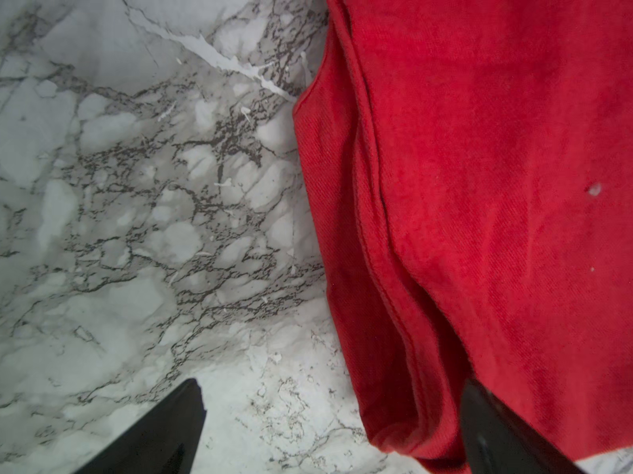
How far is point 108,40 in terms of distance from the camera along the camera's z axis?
14.4 cm

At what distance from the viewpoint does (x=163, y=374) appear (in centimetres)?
16.9

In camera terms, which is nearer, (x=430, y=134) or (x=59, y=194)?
(x=430, y=134)

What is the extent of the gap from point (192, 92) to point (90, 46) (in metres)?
0.056

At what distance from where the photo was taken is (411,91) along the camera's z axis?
0.130 m

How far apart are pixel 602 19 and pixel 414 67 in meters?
0.085

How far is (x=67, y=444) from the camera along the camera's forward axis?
17.7cm

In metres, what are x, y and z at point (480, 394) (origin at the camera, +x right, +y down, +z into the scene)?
(0.049, 0.044, 0.076)

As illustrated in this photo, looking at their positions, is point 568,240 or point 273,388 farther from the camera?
point 273,388

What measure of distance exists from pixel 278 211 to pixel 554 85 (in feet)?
0.486

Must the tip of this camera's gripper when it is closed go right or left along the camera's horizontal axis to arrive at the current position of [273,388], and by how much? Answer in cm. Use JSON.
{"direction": "left", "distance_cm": 3.1}

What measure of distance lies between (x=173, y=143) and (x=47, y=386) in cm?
16.6

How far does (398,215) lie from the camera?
0.422ft

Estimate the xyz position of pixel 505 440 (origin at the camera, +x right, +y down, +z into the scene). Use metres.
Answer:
(0.047, 0.048, 0.064)

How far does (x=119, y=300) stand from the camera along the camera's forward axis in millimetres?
163

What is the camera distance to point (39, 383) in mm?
172

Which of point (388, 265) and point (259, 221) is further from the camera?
point (259, 221)

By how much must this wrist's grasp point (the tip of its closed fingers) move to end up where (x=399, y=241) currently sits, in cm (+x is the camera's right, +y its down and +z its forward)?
(3.7, -5.0, 3.5)

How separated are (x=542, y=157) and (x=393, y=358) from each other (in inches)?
4.89

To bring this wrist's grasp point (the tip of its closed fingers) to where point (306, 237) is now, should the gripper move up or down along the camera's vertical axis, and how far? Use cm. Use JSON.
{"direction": "up", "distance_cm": 5.1}

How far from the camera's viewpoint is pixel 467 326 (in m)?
0.126

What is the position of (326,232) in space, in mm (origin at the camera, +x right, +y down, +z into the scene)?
(6, -2, 145)

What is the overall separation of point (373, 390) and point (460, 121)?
0.476 feet

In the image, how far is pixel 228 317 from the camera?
0.163 metres

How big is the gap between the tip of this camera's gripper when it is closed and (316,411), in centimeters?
9.2
